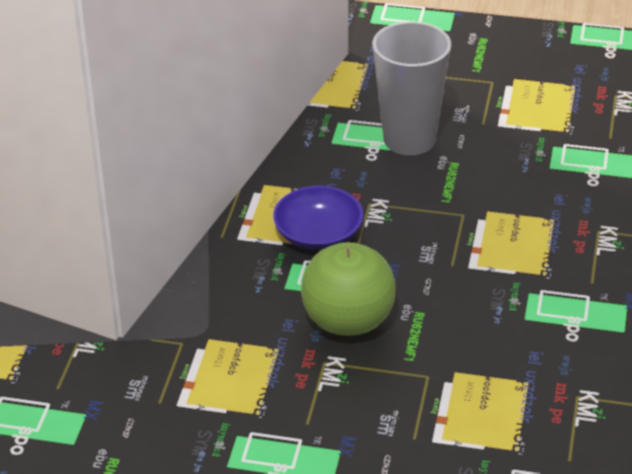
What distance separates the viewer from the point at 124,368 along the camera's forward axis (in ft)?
4.859

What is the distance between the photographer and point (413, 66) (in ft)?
5.296

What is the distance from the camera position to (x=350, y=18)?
1879 mm

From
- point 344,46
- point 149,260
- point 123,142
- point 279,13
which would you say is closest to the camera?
point 123,142

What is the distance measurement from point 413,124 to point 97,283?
0.372 meters

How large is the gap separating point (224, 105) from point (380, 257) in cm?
21.2

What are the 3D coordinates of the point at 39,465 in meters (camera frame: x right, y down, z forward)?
(-0.223, 0.184, 1.400)

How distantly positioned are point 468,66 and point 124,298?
50.7 cm

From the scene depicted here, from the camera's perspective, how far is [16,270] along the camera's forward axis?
1.509m

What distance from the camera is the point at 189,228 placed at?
1575 mm

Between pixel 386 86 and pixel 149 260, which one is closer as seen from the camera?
pixel 149 260

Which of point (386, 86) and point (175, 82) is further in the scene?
point (386, 86)

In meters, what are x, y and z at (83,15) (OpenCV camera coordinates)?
(-0.173, -0.165, 1.291)

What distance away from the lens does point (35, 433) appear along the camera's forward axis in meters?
1.427

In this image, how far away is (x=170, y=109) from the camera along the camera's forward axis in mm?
1471

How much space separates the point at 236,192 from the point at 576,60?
40.8 centimetres

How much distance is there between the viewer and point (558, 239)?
159.9 cm
